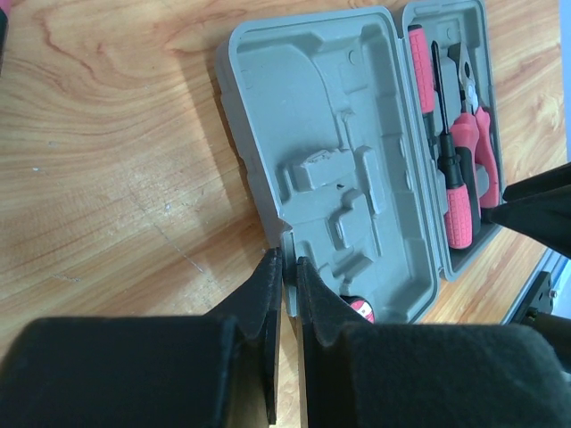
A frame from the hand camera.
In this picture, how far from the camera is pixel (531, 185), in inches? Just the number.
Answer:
10.0
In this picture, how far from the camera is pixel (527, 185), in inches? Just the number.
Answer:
10.1
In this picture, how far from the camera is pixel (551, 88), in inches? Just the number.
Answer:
18.2
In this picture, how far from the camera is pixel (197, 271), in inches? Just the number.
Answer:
6.4
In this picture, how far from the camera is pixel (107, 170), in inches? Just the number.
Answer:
5.4
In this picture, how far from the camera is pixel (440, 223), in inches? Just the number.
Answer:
10.1
